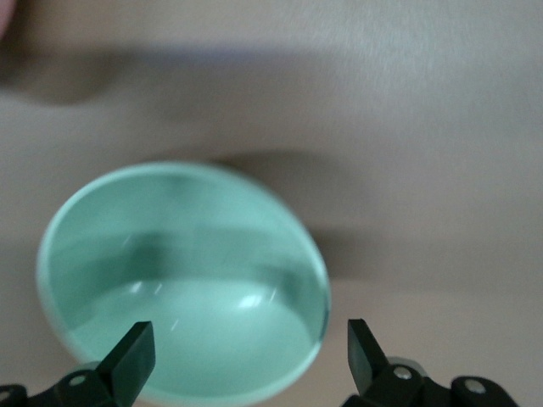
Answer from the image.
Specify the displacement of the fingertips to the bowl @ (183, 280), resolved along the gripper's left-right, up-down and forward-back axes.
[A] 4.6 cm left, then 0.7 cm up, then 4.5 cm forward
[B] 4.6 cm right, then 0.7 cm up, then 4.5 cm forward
A
